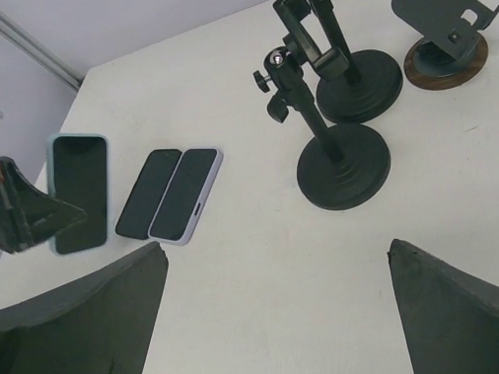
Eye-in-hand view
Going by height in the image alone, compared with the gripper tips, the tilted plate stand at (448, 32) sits higher.
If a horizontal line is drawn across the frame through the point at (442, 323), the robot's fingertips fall above it.
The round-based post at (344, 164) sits 300 mm from the gripper's fingertips.
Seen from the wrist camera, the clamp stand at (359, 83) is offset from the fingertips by 99 mm to the right.
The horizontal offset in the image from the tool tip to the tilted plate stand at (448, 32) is 175 mm to the right.
